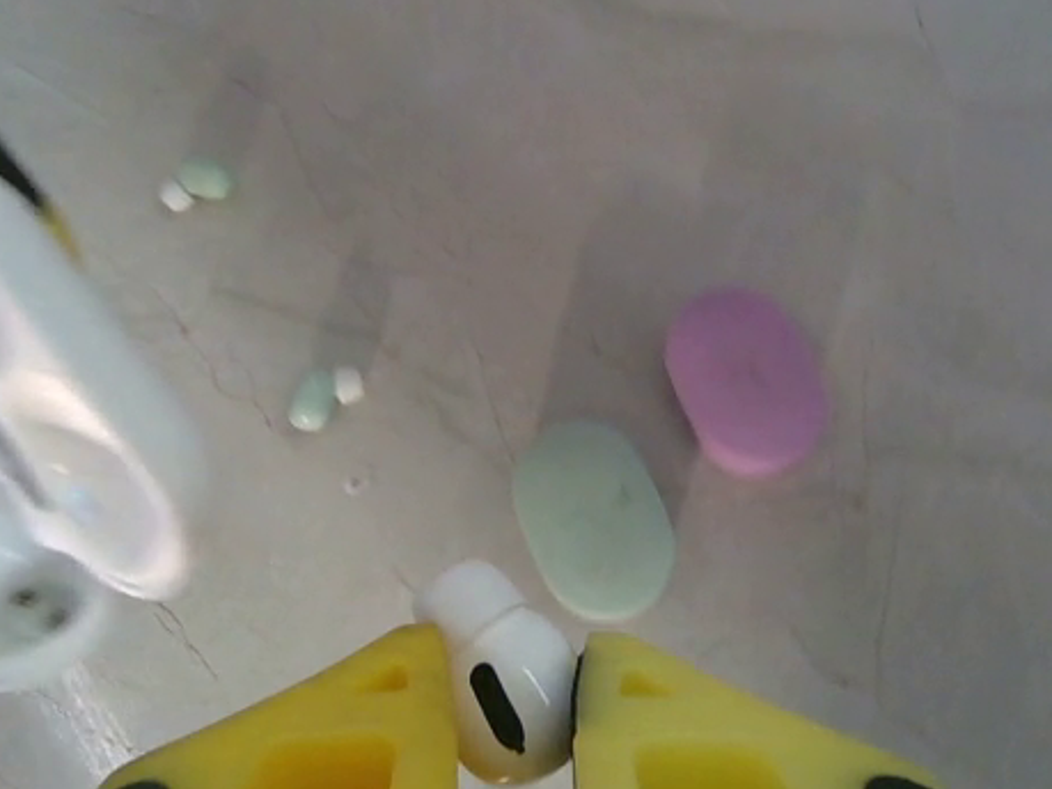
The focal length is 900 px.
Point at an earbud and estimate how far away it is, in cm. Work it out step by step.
Location: (514, 666)
Edges: (472, 562), (539, 777)
Size in pixels = √((539 − 472)² + (777 − 562)²) = 225 px
Physical size ≈ 2.1 cm
Depth = focal length × physical size ÷ size in pixels = 900 × 2.1 ÷ 225 = 8.4 cm
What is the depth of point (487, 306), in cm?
32.0
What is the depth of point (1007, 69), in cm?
34.5
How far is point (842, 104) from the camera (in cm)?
34.4
